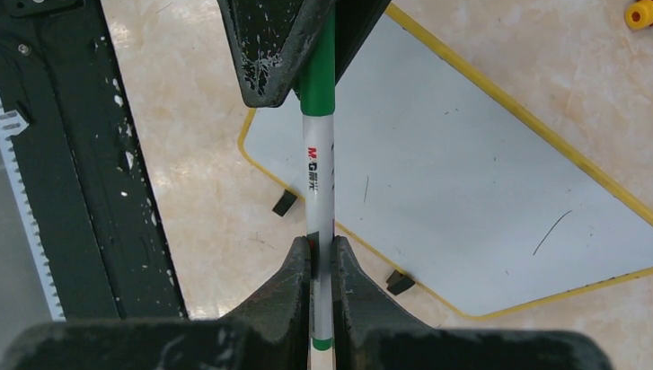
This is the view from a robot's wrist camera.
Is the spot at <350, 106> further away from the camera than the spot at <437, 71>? Yes.
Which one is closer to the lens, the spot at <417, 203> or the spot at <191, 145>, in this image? The spot at <417, 203>.
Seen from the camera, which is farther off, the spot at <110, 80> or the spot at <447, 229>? The spot at <110, 80>.
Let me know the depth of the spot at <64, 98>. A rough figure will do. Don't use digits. Three hundred ninety-six millimetres.
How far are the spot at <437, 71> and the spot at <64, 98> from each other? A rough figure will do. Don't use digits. Three hundred seventy-one millimetres.
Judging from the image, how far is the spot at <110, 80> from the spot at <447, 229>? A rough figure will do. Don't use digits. Three hundred fifty-nine millimetres.
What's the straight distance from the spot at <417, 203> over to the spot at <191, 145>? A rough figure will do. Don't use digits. Two hundred thirty-eight millimetres.
